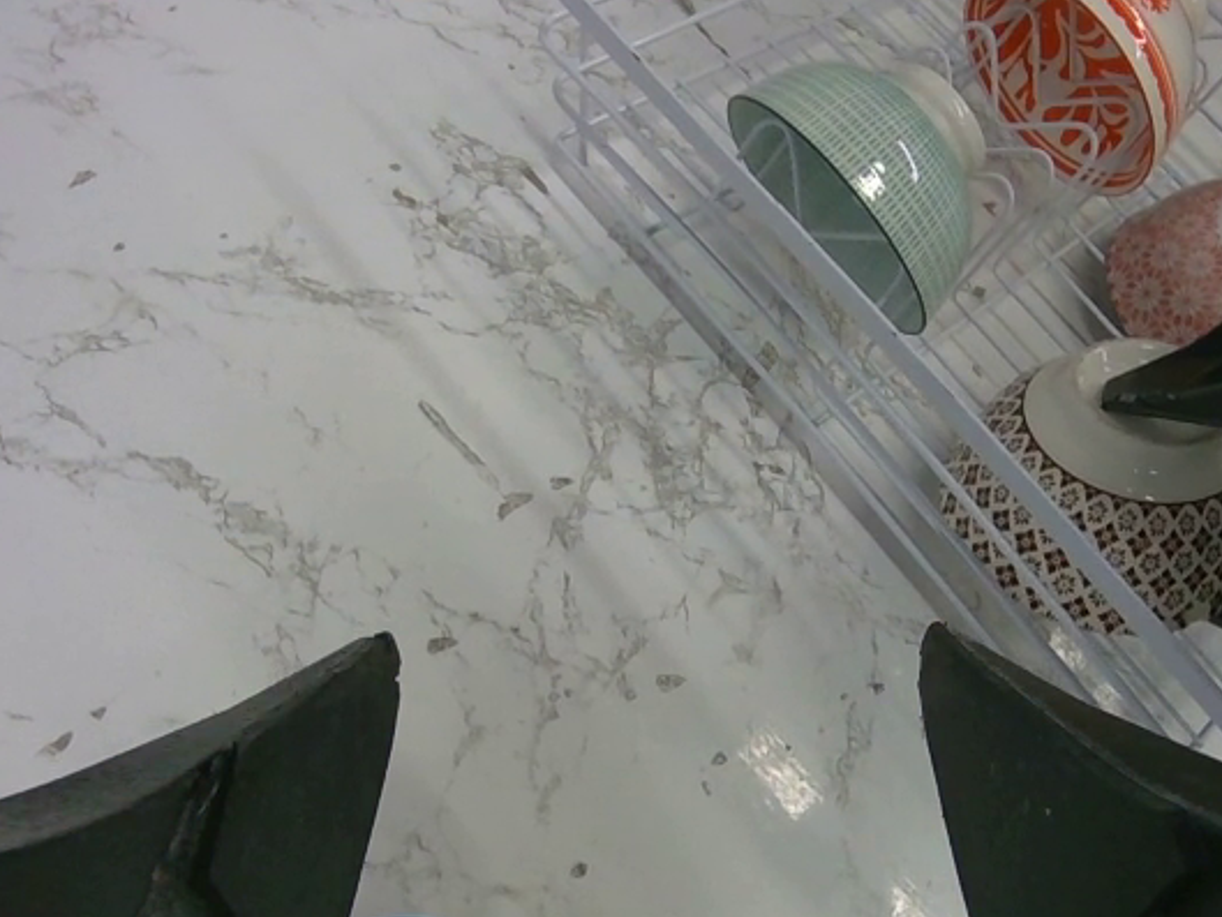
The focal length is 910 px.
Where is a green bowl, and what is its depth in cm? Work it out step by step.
Pixel: (862, 151)
Edge pixels: (793, 69), (966, 252)
Apparent span = sqrt((966 - 793)^2 + (252 - 69)^2) = 252 px
True span: about 8.7 cm
Distance from the camera = focal length * true span / apparent span = 910 * 8.7 / 252 = 31.4 cm
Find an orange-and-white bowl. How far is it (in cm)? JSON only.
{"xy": [1086, 65], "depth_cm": 41.5}
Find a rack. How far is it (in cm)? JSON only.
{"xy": [876, 400], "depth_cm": 40.0}
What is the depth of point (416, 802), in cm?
30.9
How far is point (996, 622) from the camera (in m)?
0.375
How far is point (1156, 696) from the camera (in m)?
0.375
